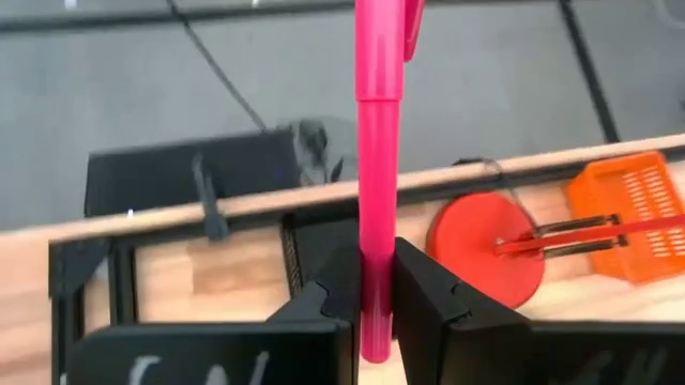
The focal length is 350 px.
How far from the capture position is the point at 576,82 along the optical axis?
5.248ft

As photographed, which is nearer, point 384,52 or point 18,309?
point 384,52

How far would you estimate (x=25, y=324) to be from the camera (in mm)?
366

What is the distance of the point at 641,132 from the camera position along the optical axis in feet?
5.149

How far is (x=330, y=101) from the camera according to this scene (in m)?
1.419

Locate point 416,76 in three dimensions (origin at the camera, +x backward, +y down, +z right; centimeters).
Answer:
(-151.2, -52.2, 31.3)

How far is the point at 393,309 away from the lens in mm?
95

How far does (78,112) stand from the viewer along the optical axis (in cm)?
130.6

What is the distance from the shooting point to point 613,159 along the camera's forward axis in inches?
17.30

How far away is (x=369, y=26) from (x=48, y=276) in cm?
45.1

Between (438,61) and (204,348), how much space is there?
1.686m

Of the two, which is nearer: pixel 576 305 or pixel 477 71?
pixel 576 305

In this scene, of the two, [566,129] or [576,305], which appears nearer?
[576,305]

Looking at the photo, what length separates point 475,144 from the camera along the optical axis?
1458mm

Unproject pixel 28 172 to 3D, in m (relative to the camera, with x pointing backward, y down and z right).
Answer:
(-1.236, -0.083, -1.142)

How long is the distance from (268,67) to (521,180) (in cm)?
122.7

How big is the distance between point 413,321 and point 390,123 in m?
0.045

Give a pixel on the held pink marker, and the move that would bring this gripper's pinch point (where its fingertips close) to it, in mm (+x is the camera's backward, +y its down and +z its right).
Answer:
[377,160], offset (29, -27, -3)
